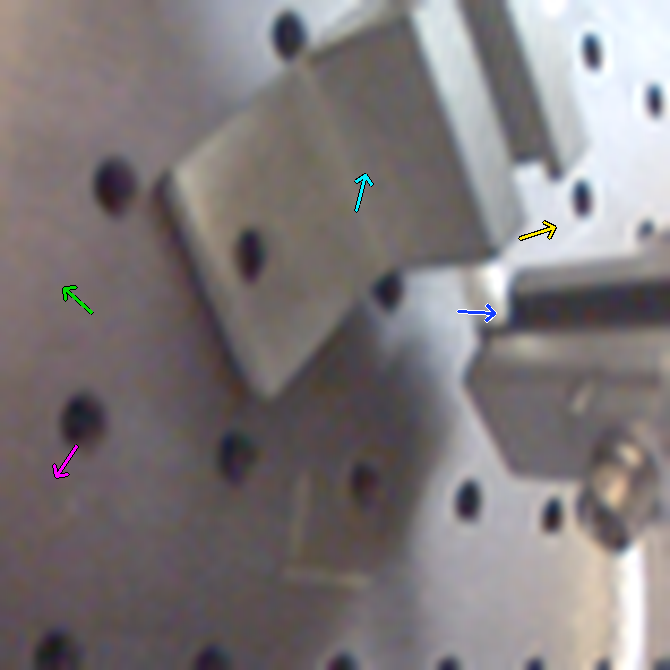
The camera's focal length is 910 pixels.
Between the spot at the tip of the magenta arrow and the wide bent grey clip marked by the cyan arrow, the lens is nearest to the spot at the tip of the magenta arrow.
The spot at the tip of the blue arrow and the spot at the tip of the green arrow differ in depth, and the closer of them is the spot at the tip of the green arrow.
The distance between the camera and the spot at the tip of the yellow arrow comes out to 0.18 metres.
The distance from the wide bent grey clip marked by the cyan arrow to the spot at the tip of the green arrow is 0.05 metres.
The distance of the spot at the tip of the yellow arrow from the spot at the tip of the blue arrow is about 0.04 metres.
